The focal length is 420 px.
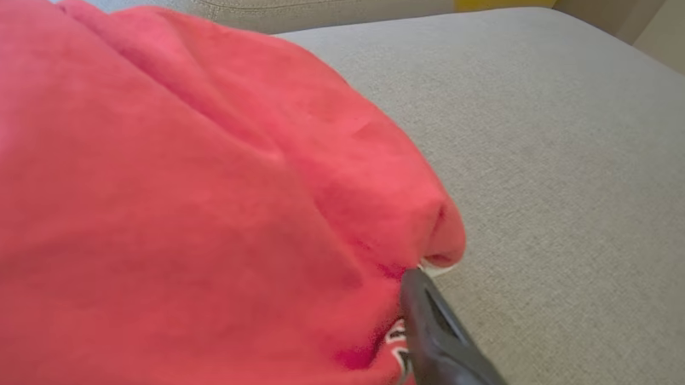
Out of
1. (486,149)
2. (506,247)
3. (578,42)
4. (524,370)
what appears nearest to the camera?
(524,370)

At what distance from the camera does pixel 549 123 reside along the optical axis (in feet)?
1.299

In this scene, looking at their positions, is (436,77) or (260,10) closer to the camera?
(436,77)

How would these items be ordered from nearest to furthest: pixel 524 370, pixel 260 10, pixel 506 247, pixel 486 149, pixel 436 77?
pixel 524 370 < pixel 506 247 < pixel 486 149 < pixel 436 77 < pixel 260 10

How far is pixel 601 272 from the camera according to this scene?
269 mm

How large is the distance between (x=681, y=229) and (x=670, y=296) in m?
0.086

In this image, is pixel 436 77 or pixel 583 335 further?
pixel 436 77

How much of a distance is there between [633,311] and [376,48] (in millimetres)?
300

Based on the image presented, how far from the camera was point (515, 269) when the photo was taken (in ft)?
0.811

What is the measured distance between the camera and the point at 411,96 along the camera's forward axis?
1.191 ft

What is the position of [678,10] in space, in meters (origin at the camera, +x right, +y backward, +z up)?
(0.734, -0.980, 0.398)

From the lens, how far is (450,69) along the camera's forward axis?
0.427 meters

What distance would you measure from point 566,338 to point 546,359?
0.022 metres

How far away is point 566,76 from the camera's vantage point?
49.2 cm

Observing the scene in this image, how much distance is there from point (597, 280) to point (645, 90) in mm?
369

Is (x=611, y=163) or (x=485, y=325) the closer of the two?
(x=485, y=325)

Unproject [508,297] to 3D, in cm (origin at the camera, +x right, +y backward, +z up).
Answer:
(8.8, -23.0, -5.6)

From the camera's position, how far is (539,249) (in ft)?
0.877

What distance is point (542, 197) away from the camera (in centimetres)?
30.9

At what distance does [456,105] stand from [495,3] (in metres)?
0.579

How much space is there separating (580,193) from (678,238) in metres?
0.076

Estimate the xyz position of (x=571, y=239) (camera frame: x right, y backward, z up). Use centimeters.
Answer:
(14.7, -28.3, -3.1)

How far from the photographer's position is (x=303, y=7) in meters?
0.546
